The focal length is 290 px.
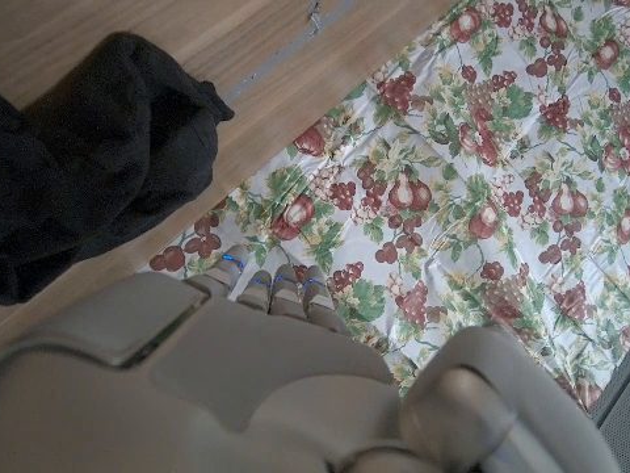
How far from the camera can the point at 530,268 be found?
0.629 metres

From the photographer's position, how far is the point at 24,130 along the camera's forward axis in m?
0.164

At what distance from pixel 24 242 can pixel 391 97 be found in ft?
1.974

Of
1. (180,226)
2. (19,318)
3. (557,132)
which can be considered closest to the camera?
(19,318)

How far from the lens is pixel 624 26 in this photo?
0.706 metres

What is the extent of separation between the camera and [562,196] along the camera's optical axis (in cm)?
64.3

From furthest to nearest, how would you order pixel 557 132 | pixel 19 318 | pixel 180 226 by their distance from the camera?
1. pixel 557 132
2. pixel 180 226
3. pixel 19 318

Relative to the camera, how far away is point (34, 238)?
0.175 metres

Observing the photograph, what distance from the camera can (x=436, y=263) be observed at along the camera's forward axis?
0.615 meters

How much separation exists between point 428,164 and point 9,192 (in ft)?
1.973

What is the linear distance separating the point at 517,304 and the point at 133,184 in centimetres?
69.5

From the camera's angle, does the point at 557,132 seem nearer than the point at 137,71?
No

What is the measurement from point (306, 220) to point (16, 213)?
42.1 centimetres

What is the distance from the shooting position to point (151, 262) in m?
0.528

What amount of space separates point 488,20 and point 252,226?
2.295 ft

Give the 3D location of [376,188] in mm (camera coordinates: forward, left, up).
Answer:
(606, -131, 93)

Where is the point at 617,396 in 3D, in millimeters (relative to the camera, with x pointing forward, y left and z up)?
(1121, -1294, -630)

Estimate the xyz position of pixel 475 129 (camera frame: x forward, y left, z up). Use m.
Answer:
(0.627, -0.362, 0.221)

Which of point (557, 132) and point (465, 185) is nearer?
point (465, 185)

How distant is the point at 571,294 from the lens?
2.046 ft

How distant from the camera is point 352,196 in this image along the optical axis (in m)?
0.594

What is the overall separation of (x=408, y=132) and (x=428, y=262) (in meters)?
0.260

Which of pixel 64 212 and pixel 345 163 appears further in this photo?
pixel 345 163
